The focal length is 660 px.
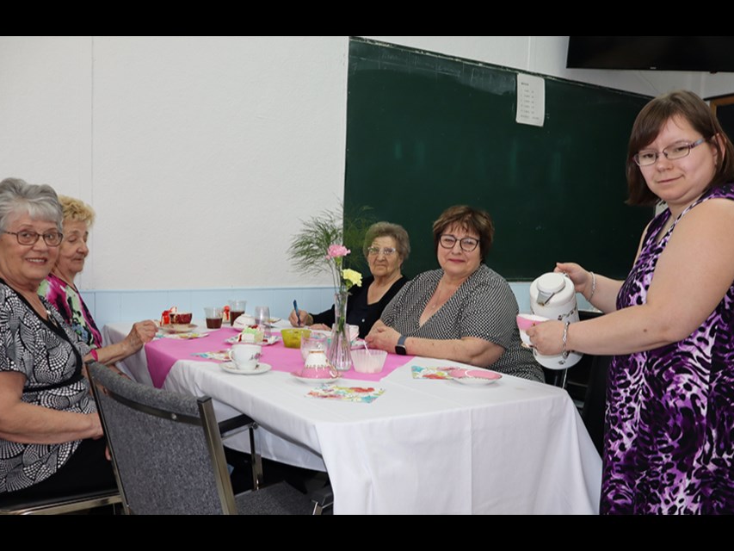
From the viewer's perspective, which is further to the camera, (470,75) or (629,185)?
(470,75)

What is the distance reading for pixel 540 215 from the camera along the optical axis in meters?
4.85

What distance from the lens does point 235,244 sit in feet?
11.9

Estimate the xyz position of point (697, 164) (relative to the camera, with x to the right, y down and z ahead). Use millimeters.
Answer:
(717, -242, 1443)

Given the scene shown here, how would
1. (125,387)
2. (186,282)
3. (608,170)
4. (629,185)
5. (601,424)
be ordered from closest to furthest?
(125,387), (629,185), (601,424), (186,282), (608,170)

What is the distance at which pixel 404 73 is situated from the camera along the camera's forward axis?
13.5 feet

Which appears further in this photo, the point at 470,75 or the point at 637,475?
the point at 470,75

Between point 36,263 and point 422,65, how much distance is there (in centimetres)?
295

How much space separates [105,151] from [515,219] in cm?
277

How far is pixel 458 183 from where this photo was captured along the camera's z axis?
443 cm

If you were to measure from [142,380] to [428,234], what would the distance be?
226 centimetres

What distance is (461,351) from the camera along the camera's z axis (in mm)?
2247

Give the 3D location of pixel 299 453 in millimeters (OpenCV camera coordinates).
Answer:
(-207, 548, 2046)

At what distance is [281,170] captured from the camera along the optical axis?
375cm

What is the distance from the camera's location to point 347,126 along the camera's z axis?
395 cm

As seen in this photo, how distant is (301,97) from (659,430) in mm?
2880

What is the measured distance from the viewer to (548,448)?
171 centimetres

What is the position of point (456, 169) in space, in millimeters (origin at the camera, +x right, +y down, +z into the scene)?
(595, -707, 4416)

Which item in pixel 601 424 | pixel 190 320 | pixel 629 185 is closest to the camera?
pixel 629 185

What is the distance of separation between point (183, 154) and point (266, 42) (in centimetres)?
78

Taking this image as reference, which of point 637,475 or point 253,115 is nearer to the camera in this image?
point 637,475

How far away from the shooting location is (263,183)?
369cm

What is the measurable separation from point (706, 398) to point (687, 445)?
108mm
